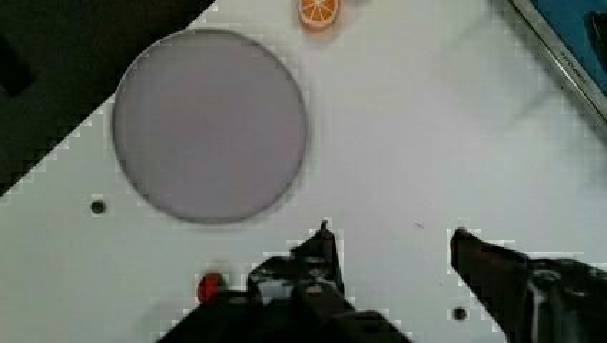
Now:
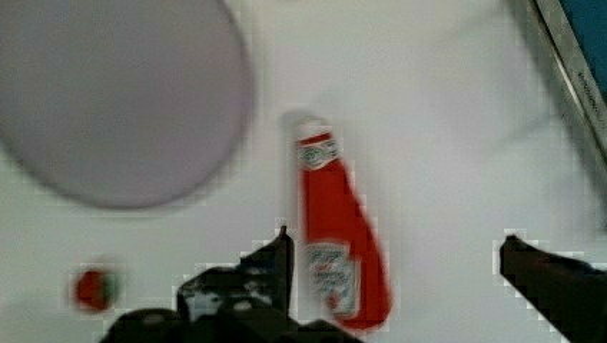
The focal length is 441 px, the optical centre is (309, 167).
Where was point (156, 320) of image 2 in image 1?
on the gripper
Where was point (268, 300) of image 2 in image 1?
on the gripper
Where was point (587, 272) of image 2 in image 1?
on the gripper
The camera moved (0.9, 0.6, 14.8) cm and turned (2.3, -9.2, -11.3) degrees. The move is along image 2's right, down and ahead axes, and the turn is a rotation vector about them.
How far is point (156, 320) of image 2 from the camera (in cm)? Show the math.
Match in image 1: it moves with the camera, so can't triangulate
Estimated depth ≈ 9.5 cm
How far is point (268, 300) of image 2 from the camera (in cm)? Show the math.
Match in image 1: it moves with the camera, so can't triangulate
Estimated depth ≈ 11.0 cm
